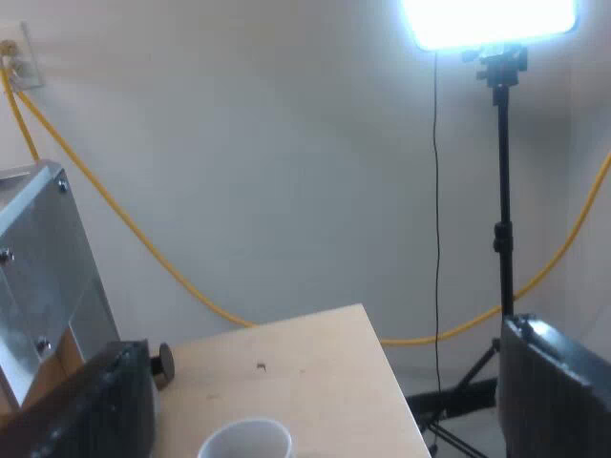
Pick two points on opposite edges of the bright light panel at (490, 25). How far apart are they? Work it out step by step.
Actual size ≈ 24.3 cm
Opposite edges: (408, 25), (573, 25)
Size in pixels = 573 - 408 = 165 px
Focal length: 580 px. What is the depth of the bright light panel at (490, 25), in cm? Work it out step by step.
Depth = focal length × actual size / size in pixels = 580 × 24.3 / 165 = 85.4 cm
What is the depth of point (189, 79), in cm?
117.8
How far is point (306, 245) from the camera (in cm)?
134.0
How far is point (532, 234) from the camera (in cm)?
145.1
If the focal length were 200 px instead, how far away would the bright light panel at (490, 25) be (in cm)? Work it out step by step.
Depth = focal length × actual size / size in pixels = 200 × 24.3 / 165 = 29.5 cm
